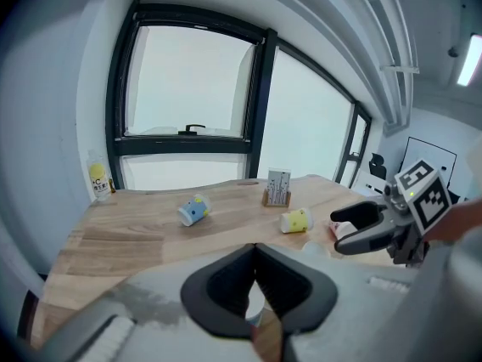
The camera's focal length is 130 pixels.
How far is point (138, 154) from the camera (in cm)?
60.1
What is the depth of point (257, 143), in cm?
89.4
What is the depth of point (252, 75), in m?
0.74
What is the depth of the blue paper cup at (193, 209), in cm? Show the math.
Real size ~ 9.6 cm
Opposite edges: (179, 219), (208, 199)
Apparent size = sqrt((208 - 179)**2 + (219 - 199)**2) = 35 px
Depth = focal length * real size / apparent size = 130 * 9.6 / 35 = 35.7 cm
